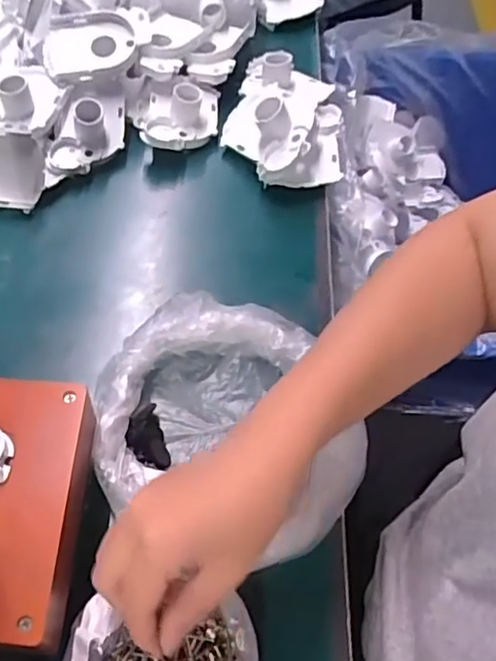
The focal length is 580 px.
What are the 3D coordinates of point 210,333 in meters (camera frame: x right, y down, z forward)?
(-0.031, 0.005, 0.428)

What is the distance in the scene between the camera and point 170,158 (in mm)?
565

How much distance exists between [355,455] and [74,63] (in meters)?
0.43

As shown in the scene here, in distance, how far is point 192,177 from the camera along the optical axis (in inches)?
22.41

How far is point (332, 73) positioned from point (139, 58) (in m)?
0.37

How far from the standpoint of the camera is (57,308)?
0.45 meters

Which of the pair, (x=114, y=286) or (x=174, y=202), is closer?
(x=114, y=286)

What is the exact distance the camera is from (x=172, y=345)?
416 millimetres

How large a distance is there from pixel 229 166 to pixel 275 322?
0.669 feet

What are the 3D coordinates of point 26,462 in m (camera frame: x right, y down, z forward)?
(-0.128, 0.076, 0.308)

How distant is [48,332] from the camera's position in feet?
1.45

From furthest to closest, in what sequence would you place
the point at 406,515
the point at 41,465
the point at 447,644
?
the point at 406,515 → the point at 41,465 → the point at 447,644

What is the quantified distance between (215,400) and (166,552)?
176mm

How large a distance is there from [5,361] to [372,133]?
0.65 metres

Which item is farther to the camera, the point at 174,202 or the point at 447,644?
the point at 174,202

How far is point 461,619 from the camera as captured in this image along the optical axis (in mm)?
289

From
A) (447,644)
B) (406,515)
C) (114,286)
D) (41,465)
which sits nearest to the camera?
(447,644)

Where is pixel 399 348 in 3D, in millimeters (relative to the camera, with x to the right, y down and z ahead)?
(76, 14, 335)

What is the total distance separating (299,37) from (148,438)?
0.51 meters

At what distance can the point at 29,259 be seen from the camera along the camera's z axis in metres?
0.48

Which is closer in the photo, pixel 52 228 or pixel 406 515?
pixel 406 515

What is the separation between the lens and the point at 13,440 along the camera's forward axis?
31.3cm

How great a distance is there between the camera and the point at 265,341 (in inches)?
17.06
